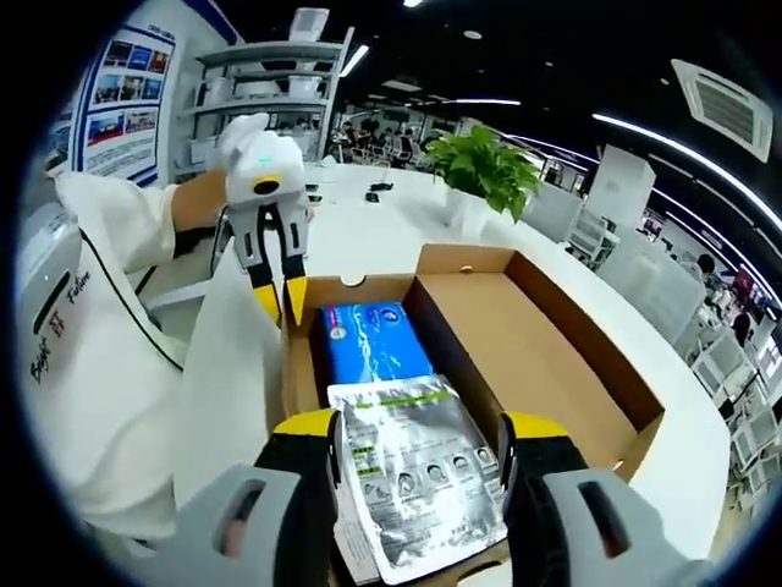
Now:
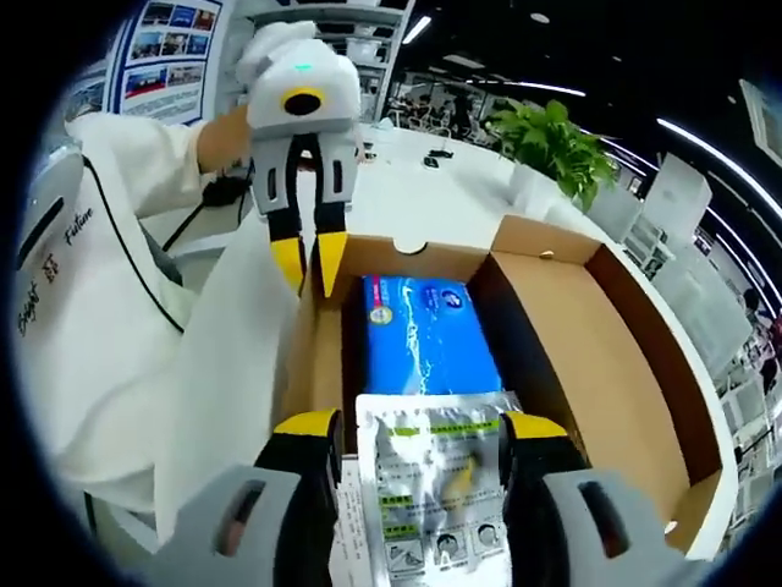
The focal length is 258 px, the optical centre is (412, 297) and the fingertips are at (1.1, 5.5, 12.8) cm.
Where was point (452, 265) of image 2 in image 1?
[388, 290]
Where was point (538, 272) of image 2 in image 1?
[460, 284]
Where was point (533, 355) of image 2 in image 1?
[454, 348]
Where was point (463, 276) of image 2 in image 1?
[398, 297]
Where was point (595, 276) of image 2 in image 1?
[514, 280]
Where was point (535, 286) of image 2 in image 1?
[457, 297]
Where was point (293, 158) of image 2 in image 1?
[261, 223]
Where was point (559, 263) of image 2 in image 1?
[480, 274]
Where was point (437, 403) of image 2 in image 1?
[384, 386]
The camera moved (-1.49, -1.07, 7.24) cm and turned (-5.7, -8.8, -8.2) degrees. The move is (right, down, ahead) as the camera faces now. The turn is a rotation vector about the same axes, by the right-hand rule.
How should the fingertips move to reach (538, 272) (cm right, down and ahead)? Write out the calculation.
Same point in image 1: (460, 284)
Lens distortion: too large to triangulate
Estimated depth ≈ 22.4 cm
Right of the camera ≈ 12.0 cm
Down from the camera ≈ -2.4 cm
Offset = (right, down, depth) - fingertips = (12.0, -2.4, 22.4) - (1.1, 5.5, 12.8) = (10.9, -7.9, 9.6) cm
Between the fingers? no
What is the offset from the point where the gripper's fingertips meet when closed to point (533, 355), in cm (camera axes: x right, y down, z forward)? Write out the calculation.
Same point in image 1: (454, 348)
Lens distortion: too large to triangulate
Estimated depth ≈ 16.3 cm
Right of the camera ≈ 8.4 cm
Down from the camera ≈ 4.0 cm
Offset = (right, down, depth) - fingertips = (8.4, 4.0, 16.3) - (1.1, 5.5, 12.8) = (7.3, -1.5, 3.5) cm
Between the fingers? no
